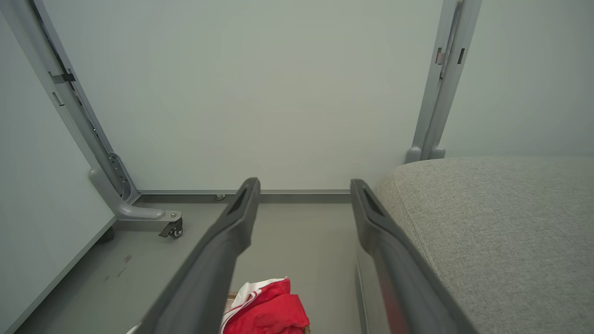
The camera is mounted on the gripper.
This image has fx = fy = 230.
Give me the depth of the point at (x=134, y=267).
A: 2.756 m
B: 1.339 m
C: 0.651 m
C
Please report the distance between the lens and the point at (x=114, y=240).
A: 0.740 m
B: 1.093 m
A
which one is more distant the point at (x=440, y=27) or the point at (x=517, y=292)
A: the point at (x=440, y=27)
B: the point at (x=517, y=292)
A
What depth does the camera see the point at (x=151, y=157) at?
A: 0.748 m
B: 1.089 m
A
Give me the range from the camera to the point at (x=338, y=163).
A: 0.719 m
B: 1.324 m
A
How far does the point at (x=329, y=264) lie from the point of view of this shot?
A: 1.017 m
B: 0.619 m
B
how far away is the point at (x=338, y=163) from the point at (x=329, y=264)
A: 0.598 m
B: 0.300 m
B
